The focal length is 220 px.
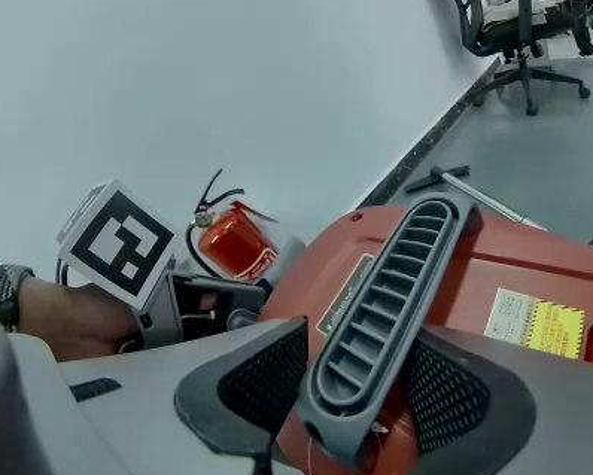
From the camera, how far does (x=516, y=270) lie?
0.082 metres

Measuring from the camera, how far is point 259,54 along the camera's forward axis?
0.498 m

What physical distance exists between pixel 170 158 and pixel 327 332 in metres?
0.539

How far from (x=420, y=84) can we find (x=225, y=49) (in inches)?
32.27

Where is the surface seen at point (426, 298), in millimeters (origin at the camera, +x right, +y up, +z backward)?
(56, -29, -87)

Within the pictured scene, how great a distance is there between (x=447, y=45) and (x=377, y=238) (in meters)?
1.380

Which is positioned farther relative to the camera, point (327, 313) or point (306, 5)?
point (306, 5)

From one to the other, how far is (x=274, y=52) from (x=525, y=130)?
105.6 cm

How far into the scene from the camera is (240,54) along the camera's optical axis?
480mm

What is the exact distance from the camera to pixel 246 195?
1.997ft

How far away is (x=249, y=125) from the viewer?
55.4 cm

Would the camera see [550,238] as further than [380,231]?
No

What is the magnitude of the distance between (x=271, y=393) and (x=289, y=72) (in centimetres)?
69.6

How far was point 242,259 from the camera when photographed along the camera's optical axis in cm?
50.5

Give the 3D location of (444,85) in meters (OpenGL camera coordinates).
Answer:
(0.725, 0.782, -0.826)

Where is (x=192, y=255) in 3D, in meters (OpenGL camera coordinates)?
(-0.241, -0.044, -0.528)

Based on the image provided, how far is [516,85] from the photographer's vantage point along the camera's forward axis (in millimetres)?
784

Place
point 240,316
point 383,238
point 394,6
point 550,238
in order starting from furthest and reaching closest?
point 394,6
point 240,316
point 383,238
point 550,238

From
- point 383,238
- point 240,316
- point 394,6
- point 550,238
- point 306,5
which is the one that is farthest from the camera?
point 394,6

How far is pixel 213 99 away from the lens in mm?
498

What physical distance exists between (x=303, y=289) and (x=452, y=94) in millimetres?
1343

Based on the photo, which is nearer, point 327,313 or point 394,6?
point 327,313

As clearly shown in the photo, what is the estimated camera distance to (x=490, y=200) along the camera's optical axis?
0.465 metres
